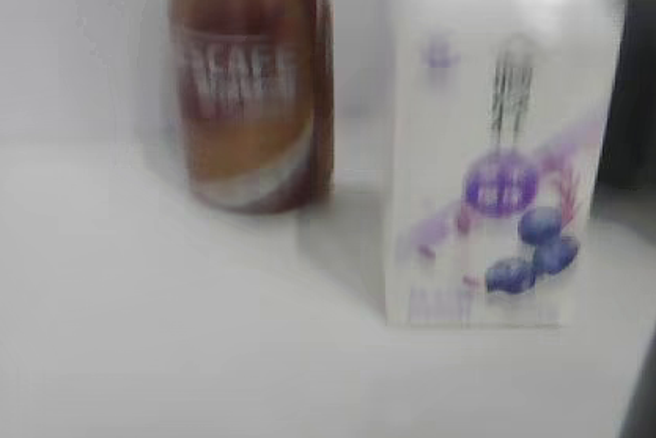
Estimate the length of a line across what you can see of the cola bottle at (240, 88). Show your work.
Actual size ≈ 5.2 cm
Opposite edges: (180, 90), (331, 87)
Size in pixels = √((331 − 180)² + (90 − 87)²) = 151 px
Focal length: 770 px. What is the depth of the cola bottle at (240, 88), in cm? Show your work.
Depth = focal length × actual size / size in pixels = 770 × 5.2 / 151 = 26.5 cm
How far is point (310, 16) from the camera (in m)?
0.25
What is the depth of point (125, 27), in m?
0.32
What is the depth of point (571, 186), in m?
0.20
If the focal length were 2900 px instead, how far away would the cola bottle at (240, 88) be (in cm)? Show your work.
Depth = focal length × actual size / size in pixels = 2900 × 5.2 / 151 = 99.9 cm
